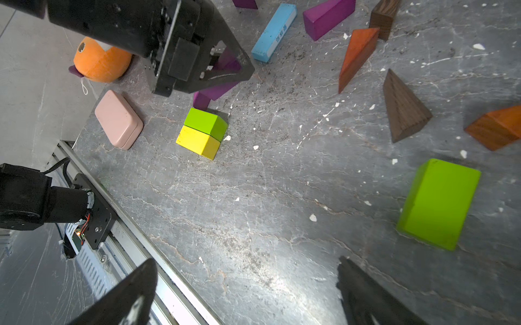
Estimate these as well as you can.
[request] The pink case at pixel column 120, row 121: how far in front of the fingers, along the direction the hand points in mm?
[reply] 305
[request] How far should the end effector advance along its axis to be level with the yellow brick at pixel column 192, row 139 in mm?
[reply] 194
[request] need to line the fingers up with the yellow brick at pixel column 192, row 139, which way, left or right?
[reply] left
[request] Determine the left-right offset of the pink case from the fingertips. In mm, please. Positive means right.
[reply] -271
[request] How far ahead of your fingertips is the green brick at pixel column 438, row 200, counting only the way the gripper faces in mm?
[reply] 53
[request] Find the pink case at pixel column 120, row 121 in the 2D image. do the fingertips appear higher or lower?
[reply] lower
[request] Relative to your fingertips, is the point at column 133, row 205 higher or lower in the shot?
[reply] higher
